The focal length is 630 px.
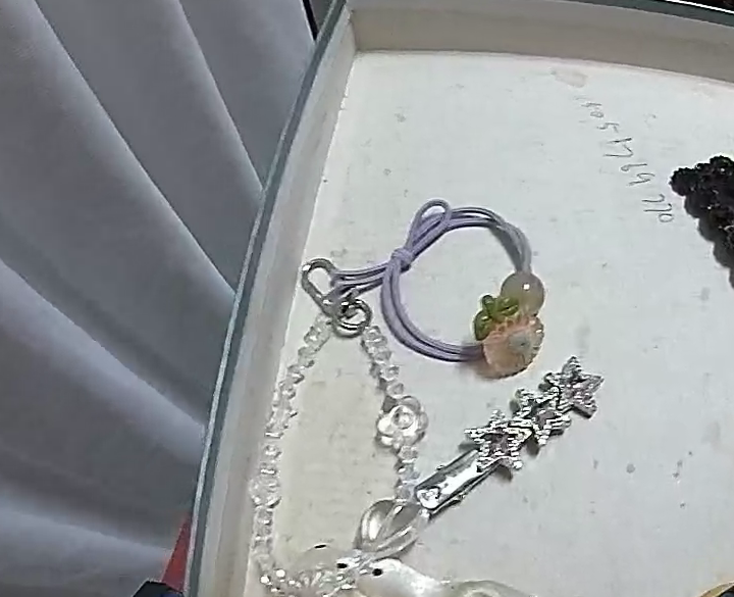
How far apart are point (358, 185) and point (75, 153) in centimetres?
16.3

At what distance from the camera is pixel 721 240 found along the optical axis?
19.0cm

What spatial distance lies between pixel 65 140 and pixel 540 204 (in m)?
0.23

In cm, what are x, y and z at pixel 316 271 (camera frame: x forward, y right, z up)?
(20.9, -1.7, 0.9)

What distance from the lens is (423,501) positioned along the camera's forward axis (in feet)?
0.55

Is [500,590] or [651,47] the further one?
[651,47]

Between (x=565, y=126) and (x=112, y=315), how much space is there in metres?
0.30

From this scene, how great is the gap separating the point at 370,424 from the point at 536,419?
0.159 ft

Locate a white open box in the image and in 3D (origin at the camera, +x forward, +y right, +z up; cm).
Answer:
(586, 120), at (22.0, 7.9, 6.9)

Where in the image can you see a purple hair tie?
(446, 291)

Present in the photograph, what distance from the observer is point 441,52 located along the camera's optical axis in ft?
0.81

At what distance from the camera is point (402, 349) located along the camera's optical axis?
0.19 m

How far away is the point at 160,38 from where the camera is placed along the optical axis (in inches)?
12.98

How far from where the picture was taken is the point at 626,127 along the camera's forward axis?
0.712 ft

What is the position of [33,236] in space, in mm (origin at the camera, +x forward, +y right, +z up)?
(307, -181, 40)

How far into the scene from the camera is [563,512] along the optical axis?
0.16 metres

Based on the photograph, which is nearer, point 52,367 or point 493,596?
point 493,596

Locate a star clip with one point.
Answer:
(523,427)

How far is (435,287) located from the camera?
0.20 metres

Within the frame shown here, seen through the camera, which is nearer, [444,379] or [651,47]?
[444,379]

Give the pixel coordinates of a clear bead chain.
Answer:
(267, 486)
